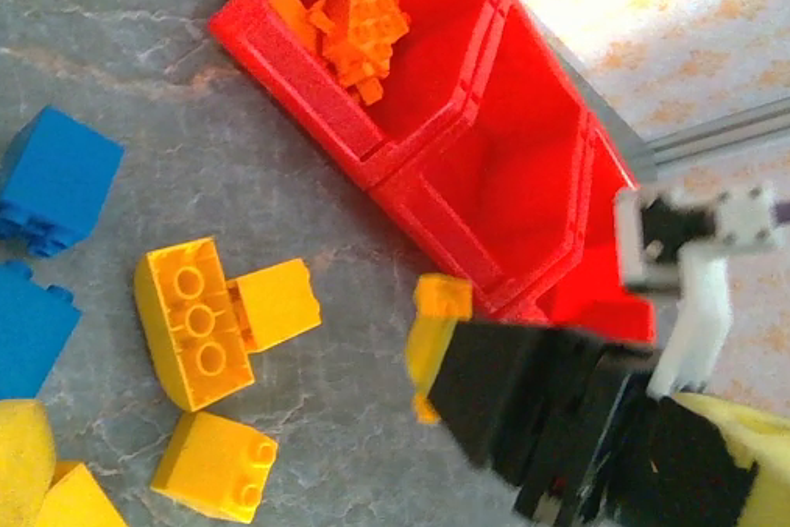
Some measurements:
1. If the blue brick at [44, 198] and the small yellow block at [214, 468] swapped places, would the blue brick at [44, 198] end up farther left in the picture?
no
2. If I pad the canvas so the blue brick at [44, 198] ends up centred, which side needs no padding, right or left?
right
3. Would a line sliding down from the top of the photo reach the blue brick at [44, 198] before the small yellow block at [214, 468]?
yes
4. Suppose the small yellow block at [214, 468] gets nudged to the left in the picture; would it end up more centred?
no
